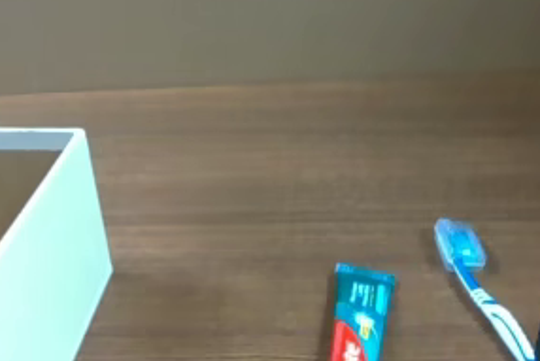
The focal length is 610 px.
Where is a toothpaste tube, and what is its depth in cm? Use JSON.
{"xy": [365, 286], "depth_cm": 34.8}
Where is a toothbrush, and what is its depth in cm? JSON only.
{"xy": [461, 250], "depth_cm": 37.3}
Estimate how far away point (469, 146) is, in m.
0.50
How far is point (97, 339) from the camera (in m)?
0.33
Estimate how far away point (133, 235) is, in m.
0.42
